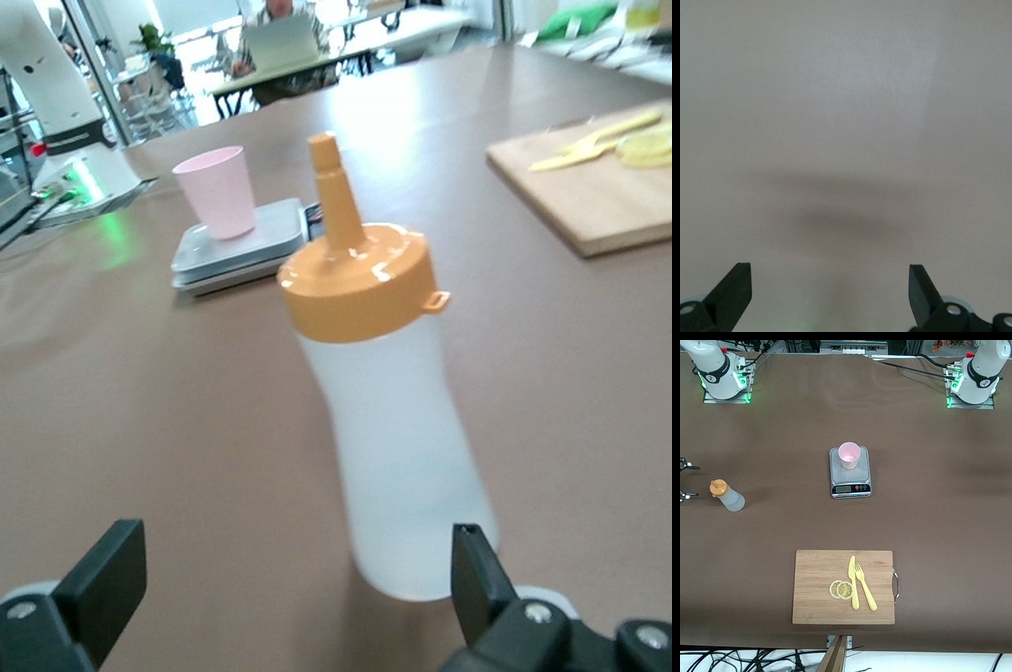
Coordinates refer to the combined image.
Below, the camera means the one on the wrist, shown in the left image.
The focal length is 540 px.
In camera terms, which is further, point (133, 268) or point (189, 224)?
point (189, 224)

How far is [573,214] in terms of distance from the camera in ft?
1.605

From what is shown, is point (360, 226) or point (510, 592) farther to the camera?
point (360, 226)

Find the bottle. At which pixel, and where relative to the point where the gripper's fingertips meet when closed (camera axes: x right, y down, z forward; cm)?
(392, 420), offset (3.0, -3.0, 2.9)

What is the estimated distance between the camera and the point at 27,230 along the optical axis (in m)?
1.052

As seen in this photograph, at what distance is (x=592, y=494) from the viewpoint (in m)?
0.267

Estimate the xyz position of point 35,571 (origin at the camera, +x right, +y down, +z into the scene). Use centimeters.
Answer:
(-17.6, 13.9, 31.6)

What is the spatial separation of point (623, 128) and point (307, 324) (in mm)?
614

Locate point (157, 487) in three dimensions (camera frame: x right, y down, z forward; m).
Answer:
(-0.116, 0.098, 0.350)

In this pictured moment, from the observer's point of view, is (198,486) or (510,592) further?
(198,486)

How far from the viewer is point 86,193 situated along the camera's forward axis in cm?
103.6

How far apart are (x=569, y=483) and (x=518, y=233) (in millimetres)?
310

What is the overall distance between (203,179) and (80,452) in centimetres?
29.5

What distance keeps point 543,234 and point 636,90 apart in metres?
0.510

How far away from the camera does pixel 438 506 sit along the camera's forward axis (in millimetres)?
216

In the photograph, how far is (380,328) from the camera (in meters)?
0.172

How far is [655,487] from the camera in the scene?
10.26 inches

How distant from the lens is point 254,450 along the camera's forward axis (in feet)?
1.175
